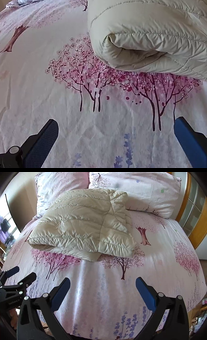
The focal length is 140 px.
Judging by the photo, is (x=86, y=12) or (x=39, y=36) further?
(x=86, y=12)

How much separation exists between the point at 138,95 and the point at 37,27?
27.8cm

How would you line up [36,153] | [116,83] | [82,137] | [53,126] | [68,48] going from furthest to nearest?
[68,48]
[116,83]
[82,137]
[53,126]
[36,153]

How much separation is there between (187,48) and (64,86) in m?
0.17

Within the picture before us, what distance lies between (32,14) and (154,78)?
378 millimetres

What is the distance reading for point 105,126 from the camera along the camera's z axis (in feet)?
0.53

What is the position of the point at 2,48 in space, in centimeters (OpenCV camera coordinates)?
(-25.0, -8.4, 26.7)

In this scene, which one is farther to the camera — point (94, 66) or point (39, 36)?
point (39, 36)

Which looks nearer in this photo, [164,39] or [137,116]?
[164,39]

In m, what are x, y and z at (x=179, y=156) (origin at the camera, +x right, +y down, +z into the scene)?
(0.087, 0.087, 0.131)

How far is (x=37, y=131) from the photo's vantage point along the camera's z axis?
0.521 feet

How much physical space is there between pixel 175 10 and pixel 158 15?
0.03m

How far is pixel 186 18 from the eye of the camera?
13.0cm

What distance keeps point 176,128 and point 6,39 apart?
390 millimetres

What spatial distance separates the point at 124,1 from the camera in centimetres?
13.5

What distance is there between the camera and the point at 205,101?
0.16 m

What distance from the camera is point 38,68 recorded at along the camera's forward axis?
21.9 centimetres

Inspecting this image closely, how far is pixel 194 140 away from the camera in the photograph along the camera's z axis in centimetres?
6.8

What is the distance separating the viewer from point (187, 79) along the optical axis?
19.2 centimetres

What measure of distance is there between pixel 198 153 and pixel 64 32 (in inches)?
11.46

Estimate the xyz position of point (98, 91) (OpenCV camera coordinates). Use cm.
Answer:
(-0.6, 1.0, 18.9)

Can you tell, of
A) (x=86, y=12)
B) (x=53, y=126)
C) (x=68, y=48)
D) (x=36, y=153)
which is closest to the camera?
(x=36, y=153)

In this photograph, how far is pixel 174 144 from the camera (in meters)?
0.14
